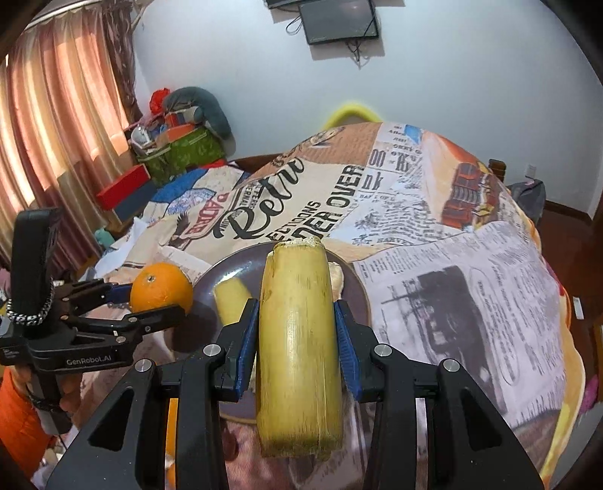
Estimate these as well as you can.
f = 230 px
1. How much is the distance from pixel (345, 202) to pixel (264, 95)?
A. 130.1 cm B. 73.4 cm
A
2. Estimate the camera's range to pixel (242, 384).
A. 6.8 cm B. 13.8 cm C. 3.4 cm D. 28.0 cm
A
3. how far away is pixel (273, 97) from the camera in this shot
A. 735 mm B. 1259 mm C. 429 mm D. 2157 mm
B
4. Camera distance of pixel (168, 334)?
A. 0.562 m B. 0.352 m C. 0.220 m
C
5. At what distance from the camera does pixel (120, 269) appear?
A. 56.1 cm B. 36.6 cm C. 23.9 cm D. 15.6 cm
B
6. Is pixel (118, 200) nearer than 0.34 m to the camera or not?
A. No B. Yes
A
